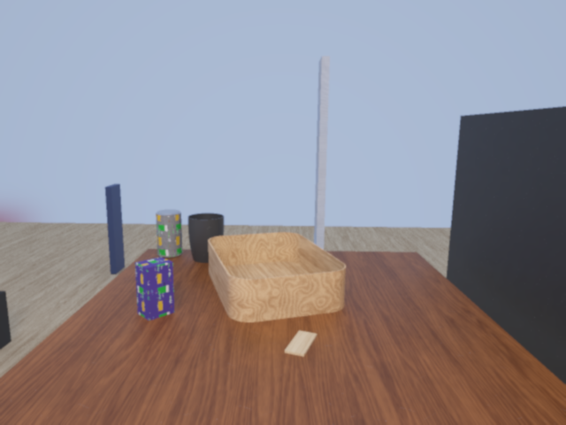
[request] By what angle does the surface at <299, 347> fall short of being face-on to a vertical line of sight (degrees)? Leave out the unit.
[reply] 0
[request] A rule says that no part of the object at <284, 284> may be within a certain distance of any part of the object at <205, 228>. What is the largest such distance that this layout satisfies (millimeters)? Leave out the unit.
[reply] 36
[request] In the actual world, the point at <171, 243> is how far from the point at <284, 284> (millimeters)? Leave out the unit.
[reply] 468
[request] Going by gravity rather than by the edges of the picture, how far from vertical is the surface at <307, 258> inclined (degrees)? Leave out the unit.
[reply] 0
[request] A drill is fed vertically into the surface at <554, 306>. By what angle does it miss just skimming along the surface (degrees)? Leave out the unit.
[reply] 0
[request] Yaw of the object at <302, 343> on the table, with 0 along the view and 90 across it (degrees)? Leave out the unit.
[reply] 20
